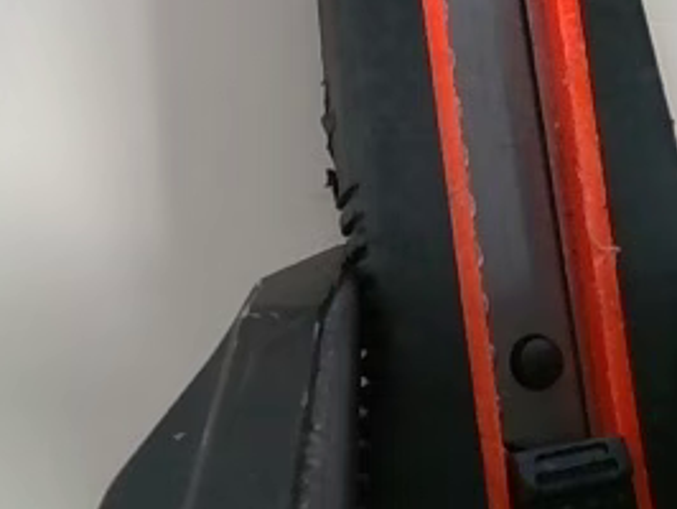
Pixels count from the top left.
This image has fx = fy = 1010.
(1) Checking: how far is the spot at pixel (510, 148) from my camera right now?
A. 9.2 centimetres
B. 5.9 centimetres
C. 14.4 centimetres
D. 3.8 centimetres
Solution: A
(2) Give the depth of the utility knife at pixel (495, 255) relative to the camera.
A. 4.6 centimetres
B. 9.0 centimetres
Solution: B
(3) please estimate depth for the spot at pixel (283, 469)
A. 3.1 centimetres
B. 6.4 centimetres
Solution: B
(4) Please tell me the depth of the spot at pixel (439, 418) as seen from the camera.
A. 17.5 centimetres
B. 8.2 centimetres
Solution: B
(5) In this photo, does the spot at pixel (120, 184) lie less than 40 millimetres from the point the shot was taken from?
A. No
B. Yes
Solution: A
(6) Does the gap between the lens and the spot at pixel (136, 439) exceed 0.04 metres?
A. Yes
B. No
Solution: A
